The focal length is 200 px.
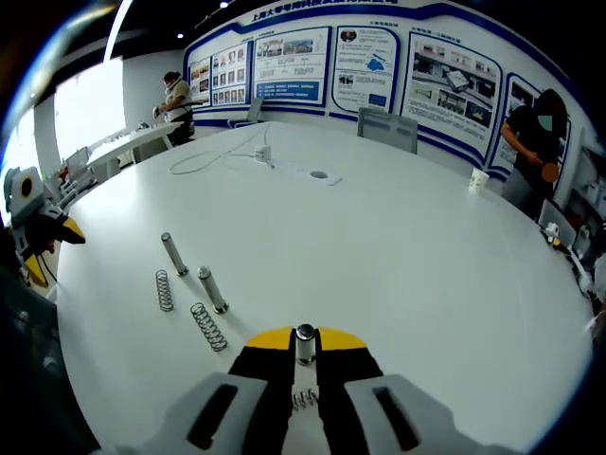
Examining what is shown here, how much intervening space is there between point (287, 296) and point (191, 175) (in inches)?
16.03

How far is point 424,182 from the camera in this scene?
490mm

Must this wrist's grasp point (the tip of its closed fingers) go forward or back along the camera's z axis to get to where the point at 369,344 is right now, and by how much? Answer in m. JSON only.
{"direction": "forward", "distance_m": 0.033}

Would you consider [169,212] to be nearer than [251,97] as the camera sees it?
Yes

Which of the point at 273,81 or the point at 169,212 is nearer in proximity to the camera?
the point at 169,212

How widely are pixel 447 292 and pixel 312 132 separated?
871mm

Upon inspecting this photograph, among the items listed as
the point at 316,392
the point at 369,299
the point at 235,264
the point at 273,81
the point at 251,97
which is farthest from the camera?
the point at 251,97

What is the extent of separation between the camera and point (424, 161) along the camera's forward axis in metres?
0.694

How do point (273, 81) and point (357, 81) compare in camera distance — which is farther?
point (273, 81)

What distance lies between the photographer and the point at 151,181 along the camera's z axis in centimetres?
40.5

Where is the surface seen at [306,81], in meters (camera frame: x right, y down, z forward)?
(-0.001, -1.805, 1.839)

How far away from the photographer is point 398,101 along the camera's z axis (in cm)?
147.8

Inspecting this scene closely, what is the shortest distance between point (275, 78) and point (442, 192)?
8.505 ft

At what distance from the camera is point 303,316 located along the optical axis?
18.1 cm

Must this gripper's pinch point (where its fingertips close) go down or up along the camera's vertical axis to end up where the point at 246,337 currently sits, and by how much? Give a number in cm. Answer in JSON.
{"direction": "down", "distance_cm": 3.2}

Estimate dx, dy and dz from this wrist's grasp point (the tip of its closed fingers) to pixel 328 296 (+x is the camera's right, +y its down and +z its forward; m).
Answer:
(0.019, 0.003, 0.075)

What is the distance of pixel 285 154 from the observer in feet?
1.806

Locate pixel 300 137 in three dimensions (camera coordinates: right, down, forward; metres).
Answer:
(-0.023, -0.387, 0.734)

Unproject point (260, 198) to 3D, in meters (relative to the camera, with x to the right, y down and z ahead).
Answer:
(-0.081, -0.064, 0.344)

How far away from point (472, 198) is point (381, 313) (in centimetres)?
57.5

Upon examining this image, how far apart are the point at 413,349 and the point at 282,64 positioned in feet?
9.286

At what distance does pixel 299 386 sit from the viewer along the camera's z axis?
0.127 m

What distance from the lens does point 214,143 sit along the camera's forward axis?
65.9 cm

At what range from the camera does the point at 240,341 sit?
15.4cm

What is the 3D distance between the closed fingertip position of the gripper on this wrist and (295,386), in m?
0.062

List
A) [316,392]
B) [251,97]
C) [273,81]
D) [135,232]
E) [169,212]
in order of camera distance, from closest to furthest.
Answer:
[316,392] → [135,232] → [169,212] → [273,81] → [251,97]

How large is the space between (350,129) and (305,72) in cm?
91.2
